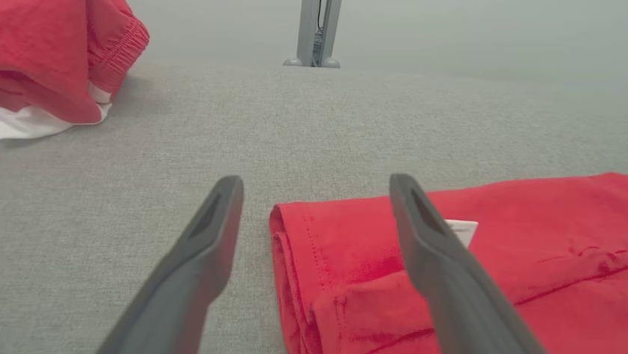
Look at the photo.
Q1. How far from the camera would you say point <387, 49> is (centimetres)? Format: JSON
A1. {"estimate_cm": 72.5}

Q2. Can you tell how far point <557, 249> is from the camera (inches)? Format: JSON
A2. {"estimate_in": 9.1}

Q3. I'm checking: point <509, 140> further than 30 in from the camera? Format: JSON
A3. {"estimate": false}

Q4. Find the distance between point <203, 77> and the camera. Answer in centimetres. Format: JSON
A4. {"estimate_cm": 38.1}

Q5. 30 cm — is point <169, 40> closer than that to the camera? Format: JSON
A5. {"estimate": false}

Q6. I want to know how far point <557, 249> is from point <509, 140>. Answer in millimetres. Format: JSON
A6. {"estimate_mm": 138}

